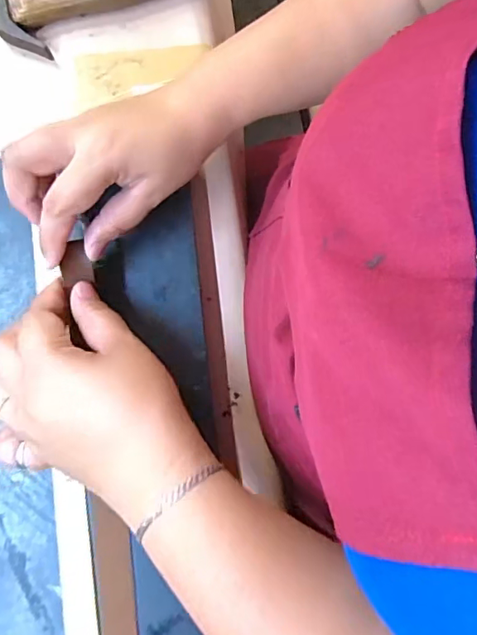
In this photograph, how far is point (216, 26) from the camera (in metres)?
0.412

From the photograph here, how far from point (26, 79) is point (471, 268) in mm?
387

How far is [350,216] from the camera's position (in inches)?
7.97

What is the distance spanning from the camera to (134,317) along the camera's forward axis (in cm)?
35.1

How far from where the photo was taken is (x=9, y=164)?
28.7 cm

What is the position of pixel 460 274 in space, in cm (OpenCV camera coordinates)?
(8.6, -2.0, 18.2)

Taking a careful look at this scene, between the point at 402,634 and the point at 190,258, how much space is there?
246 mm

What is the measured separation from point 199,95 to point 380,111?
0.160 m

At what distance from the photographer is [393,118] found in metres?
0.181

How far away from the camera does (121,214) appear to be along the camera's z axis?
0.318m

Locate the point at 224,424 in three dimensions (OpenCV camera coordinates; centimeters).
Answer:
(-0.6, 6.5, 37.3)

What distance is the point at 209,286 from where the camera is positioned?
381 mm

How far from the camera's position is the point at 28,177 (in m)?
0.295

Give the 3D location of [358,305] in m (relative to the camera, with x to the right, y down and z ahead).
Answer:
(0.046, -0.009, 0.182)

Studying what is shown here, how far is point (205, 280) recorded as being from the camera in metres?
0.381

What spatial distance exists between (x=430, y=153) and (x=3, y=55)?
1.266ft
